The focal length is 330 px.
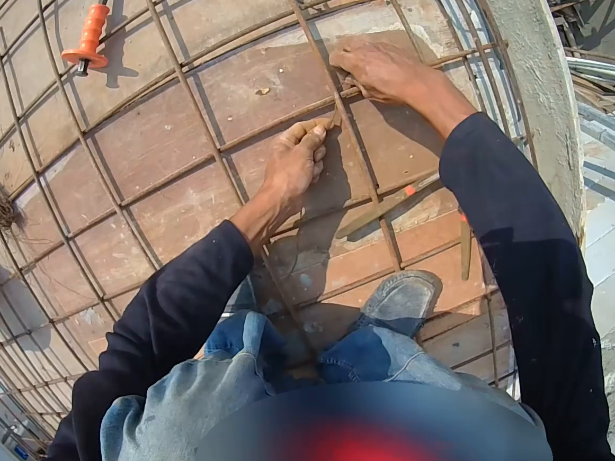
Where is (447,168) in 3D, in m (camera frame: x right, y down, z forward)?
(0.140, -0.062, 0.300)

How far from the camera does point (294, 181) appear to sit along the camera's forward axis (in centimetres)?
36.5

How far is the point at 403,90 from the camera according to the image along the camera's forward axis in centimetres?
30.9

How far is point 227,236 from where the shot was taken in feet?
1.11

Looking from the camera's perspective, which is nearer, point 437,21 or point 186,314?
point 186,314

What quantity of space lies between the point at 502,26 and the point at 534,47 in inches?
2.70

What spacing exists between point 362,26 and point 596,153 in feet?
8.28

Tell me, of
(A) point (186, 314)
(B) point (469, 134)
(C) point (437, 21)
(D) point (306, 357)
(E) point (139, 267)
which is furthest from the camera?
(D) point (306, 357)

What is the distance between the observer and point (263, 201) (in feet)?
1.17

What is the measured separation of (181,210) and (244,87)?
0.666 feet

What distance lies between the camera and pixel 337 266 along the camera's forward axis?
51.0cm

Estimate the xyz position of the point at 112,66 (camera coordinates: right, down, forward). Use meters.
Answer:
(-0.296, -0.252, 0.388)

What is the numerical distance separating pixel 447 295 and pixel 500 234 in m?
0.33

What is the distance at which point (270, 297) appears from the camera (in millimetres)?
520

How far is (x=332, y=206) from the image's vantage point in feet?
1.55

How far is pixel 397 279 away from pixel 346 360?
0.14 m

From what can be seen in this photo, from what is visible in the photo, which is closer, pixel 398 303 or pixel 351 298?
pixel 398 303

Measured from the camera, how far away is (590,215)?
1.17 meters

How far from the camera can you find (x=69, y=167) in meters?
0.43

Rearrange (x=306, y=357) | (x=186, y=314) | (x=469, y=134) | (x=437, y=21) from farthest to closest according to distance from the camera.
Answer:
(x=306, y=357)
(x=437, y=21)
(x=186, y=314)
(x=469, y=134)

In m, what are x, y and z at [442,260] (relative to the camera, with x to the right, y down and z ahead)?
(0.230, 0.051, 0.523)

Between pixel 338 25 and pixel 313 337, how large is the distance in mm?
504

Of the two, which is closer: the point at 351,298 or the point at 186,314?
the point at 186,314
